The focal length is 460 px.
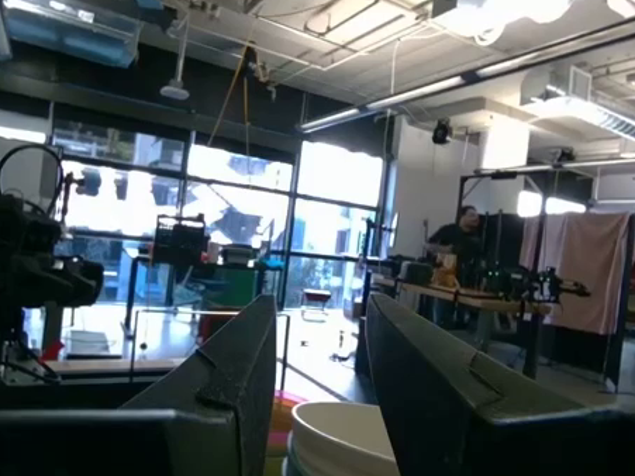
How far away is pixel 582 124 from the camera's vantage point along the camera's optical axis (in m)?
5.21

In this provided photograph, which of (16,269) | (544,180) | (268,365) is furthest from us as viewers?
(544,180)

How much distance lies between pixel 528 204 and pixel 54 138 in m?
5.01

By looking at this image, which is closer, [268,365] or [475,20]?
[268,365]

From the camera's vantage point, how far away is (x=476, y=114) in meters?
5.39

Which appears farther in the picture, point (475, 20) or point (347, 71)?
point (347, 71)

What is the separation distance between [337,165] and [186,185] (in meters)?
1.75

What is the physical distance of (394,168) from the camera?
5380 millimetres

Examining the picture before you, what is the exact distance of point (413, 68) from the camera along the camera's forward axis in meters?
4.54

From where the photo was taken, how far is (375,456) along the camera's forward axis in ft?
0.72

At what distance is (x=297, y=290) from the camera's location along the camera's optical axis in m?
5.18

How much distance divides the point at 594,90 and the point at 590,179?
1.52 metres

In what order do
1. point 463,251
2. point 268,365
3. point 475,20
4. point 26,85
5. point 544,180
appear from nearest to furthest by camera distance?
point 268,365
point 475,20
point 463,251
point 26,85
point 544,180

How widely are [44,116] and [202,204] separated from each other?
1.72 m

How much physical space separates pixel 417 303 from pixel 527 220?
1141 millimetres

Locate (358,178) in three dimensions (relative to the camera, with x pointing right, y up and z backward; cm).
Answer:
(47.5, 70.7, -549.4)

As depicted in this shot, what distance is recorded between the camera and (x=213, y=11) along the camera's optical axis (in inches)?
148.86

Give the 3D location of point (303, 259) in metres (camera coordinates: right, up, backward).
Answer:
(-0.168, -0.249, -5.213)

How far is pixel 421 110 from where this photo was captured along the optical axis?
534.5cm

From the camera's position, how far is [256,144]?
199.96 inches

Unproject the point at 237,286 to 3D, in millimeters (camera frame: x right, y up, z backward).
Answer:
(-805, -485, -4530)

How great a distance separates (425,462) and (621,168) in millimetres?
6390

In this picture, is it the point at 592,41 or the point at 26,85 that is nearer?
the point at 592,41
